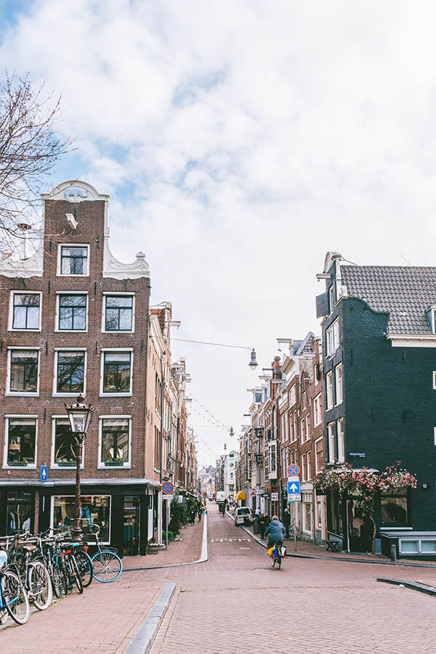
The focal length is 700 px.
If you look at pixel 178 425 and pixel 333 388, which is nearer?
pixel 333 388

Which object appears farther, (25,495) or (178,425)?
(178,425)

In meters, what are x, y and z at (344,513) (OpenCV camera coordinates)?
(5.64, 8.28, 31.28)

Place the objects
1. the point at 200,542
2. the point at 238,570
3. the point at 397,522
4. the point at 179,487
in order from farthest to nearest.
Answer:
the point at 179,487, the point at 200,542, the point at 397,522, the point at 238,570

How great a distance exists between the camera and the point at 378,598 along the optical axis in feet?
48.4

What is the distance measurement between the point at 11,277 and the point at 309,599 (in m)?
23.1

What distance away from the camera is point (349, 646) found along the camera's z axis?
931 centimetres

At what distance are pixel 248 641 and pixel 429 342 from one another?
24471 millimetres

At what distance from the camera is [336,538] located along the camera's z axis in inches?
1254

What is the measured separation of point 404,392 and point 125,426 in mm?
12731

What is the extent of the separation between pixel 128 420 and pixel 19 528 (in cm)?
661

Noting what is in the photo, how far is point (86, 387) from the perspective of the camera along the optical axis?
1272 inches

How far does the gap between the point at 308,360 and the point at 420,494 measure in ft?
41.2

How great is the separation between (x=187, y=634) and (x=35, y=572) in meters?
3.35

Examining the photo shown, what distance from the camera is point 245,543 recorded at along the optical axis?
133ft

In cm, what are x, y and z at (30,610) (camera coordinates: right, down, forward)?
(-326, 493, 1226)

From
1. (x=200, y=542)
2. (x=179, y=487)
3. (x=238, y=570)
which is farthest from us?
(x=179, y=487)

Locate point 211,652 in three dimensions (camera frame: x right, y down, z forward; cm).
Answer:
(-9, 413, 894)

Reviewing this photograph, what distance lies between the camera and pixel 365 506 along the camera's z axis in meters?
29.2

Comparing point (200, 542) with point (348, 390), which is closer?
point (348, 390)

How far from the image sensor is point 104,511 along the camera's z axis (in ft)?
102

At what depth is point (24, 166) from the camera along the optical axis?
38.1 ft

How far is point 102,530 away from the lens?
30.8 meters
